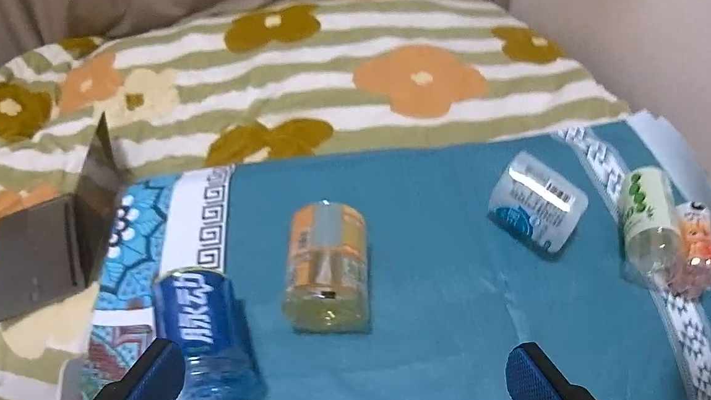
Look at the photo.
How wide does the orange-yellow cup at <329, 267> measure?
about 2.2 inches

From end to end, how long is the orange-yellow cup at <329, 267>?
about 3.8 inches

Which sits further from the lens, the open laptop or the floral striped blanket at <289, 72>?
the floral striped blanket

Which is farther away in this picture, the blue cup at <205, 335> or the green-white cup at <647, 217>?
the green-white cup

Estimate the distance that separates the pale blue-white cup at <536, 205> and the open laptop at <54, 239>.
about 31.0 inches

